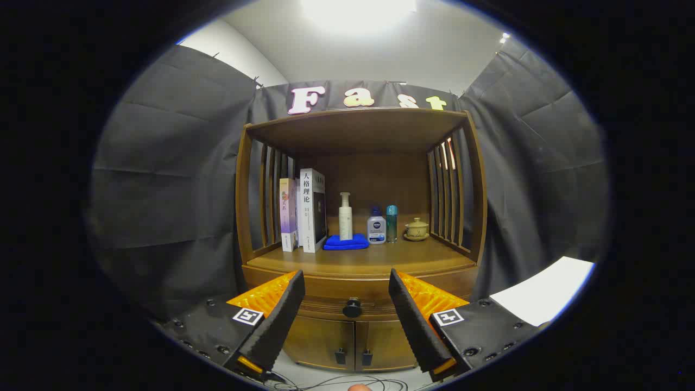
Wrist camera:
farther of the spot at <327, 294> and the spot at <491, 207> ... The spot at <491, 207>
the spot at <491, 207> / the spot at <300, 124> distance ... 44 in
depth reading for the spot at <300, 124> ... 15 in
depth order the spot at <339, 306> vs the spot at <486, 284> - farther ... The spot at <486, 284>
nearer of the spot at <348, 289> and the spot at <486, 143> ... The spot at <348, 289>
3D distance between the spot at <339, 306> and the spot at <348, 289> ... 2 in
measured distance the spot at <486, 284> to the spot at <327, 294> ... 44 in
